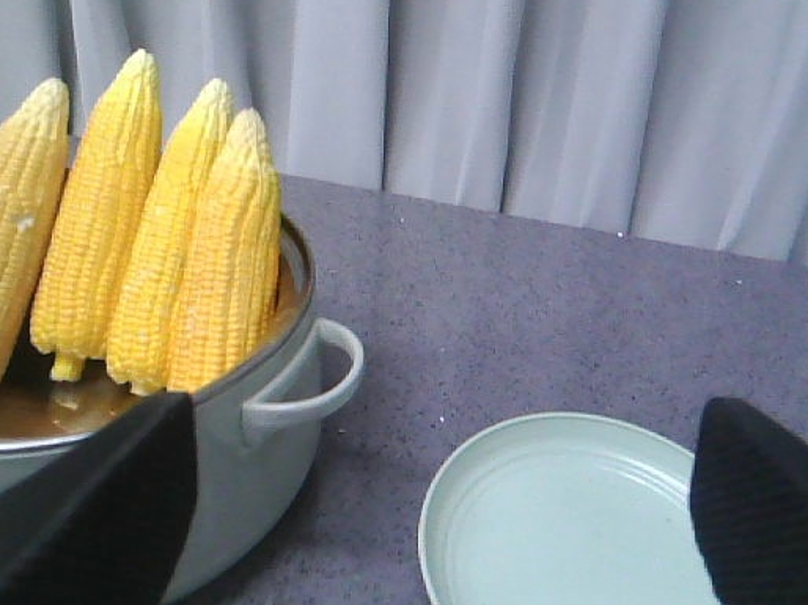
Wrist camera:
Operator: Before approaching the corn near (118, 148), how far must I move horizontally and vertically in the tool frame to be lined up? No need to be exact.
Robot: Left: 18cm and down: 3cm.
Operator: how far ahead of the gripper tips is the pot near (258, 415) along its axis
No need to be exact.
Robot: 20cm.
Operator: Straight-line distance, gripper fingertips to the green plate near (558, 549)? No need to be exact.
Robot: 35cm.
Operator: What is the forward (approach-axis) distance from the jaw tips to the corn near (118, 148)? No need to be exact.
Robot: 34cm.
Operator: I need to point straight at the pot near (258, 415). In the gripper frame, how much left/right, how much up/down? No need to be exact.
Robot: Left: 8cm and down: 12cm.
